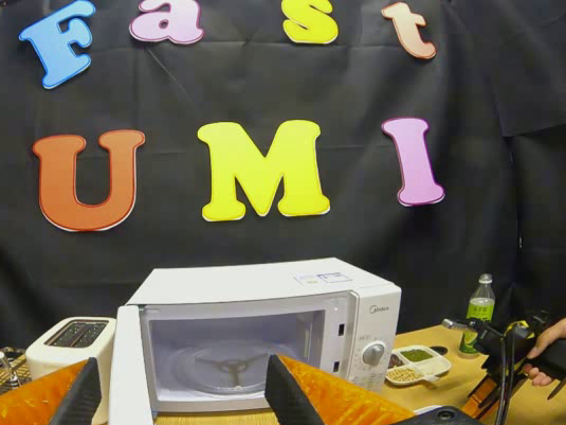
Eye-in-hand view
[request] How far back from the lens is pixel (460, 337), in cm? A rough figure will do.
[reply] 71
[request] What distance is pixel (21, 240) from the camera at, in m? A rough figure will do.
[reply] 0.67
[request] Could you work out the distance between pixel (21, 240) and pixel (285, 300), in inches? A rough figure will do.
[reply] 28
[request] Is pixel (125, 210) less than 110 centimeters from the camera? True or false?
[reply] true
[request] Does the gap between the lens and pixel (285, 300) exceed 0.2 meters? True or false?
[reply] true
